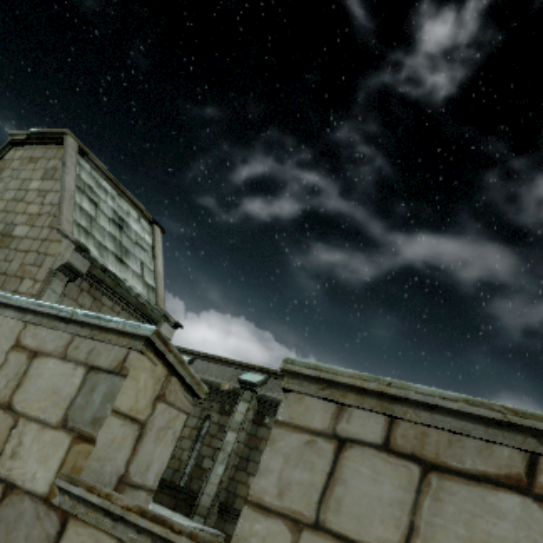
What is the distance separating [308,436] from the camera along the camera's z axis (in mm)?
2189

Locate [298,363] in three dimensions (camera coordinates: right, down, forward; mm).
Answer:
(119, 423, 2375)

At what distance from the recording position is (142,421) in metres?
2.85

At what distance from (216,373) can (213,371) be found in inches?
6.5

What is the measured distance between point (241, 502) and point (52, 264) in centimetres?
900

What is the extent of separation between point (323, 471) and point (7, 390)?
1991 mm

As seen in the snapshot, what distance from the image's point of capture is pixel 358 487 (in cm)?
200

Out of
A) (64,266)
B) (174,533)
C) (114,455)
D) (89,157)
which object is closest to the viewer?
(174,533)

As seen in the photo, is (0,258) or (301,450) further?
(0,258)

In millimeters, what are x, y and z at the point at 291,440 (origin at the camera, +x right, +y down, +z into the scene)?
(84, 721, 2210)

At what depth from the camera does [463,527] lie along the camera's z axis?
1.80 meters

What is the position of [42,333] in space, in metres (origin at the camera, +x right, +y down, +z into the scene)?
(-1.38, 0.39, 3.18)

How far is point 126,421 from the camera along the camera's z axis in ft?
8.98

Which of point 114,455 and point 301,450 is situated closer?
point 301,450

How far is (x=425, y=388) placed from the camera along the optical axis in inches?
82.6

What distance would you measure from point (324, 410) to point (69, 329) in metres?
1.66

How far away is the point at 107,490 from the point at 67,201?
11990mm

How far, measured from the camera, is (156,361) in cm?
289

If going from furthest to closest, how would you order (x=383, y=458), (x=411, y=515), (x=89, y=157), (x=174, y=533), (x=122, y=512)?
1. (x=89, y=157)
2. (x=122, y=512)
3. (x=174, y=533)
4. (x=383, y=458)
5. (x=411, y=515)

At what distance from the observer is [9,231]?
13.6 metres

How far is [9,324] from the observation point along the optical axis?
3357 mm

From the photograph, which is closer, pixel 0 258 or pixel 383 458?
pixel 383 458

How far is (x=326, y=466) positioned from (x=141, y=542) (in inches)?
34.8
